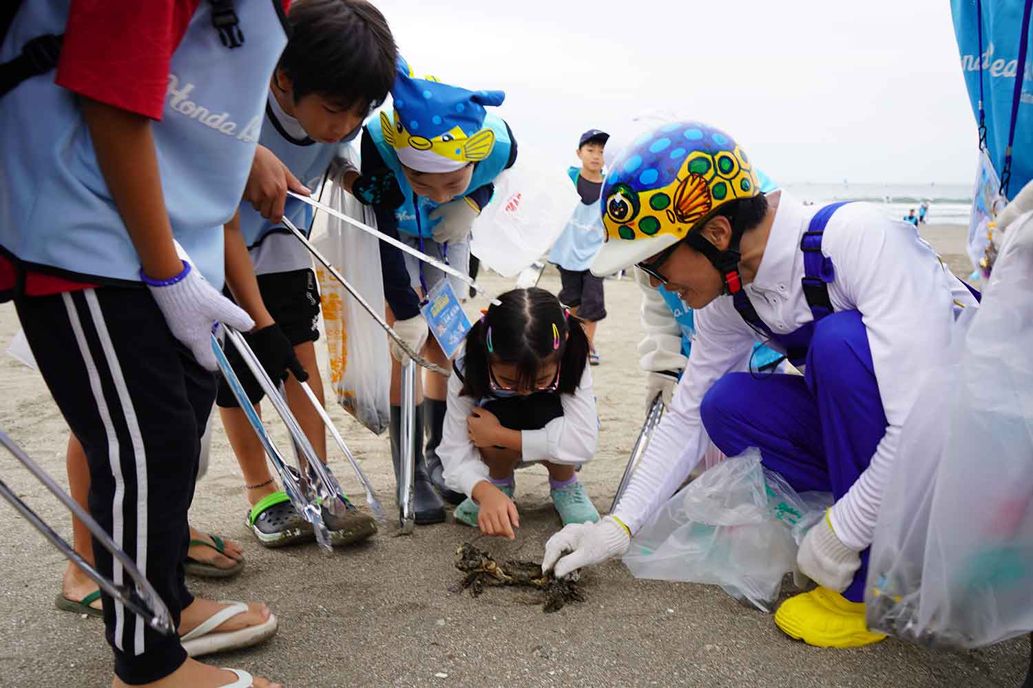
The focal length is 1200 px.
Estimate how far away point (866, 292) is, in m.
2.015
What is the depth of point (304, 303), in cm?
246.6
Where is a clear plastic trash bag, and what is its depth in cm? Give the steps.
Pixel: (351, 318)
Opposite edges: (337, 184), (370, 429)
Size in the image = √((370 - 337)² + (429 - 184)²) = 247 px
Actual size ≈ 54.6 cm
Depth = focal length × actual size / size in the image = 1200 × 54.6 / 247 = 265.3 cm
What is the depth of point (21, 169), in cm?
158.9
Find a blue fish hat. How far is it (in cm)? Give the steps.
Pixel: (437, 123)
Opposite edges: (381, 111), (494, 142)
Size in the image = √((494 - 381)² + (142 - 111)²) = 117 px
Actual size ≈ 23.3 cm
Depth = focal length × actual size / size in the image = 1200 × 23.3 / 117 = 239.0 cm
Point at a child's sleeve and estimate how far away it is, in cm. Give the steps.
Pixel: (460, 444)
Opposite edges: (452, 372), (465, 494)
Size in the image = √((465 - 452)² + (494 - 372)²) = 123 px
Actual size ≈ 26.1 cm
Depth = focal length × actual size / size in the image = 1200 × 26.1 / 123 = 254.6 cm
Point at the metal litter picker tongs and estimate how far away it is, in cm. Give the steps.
Pixel: (307, 459)
Opposite edges: (224, 327), (332, 550)
Size in the image = √((332 - 224)² + (550 - 327)²) = 248 px
Actual size ≈ 42.2 cm
Depth = focal length × actual size / size in the image = 1200 × 42.2 / 248 = 204.2 cm
